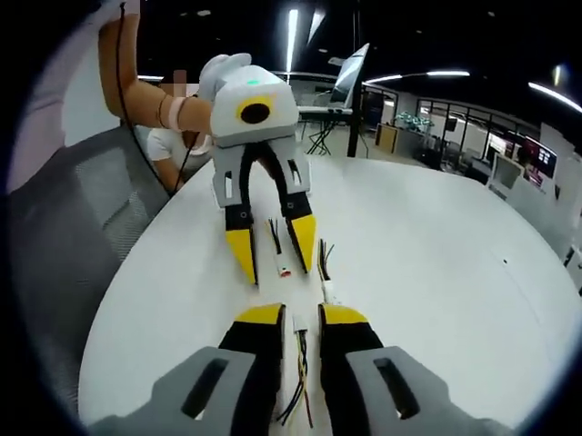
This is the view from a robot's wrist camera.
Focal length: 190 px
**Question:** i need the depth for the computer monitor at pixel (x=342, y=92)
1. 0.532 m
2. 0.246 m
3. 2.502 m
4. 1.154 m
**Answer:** 1

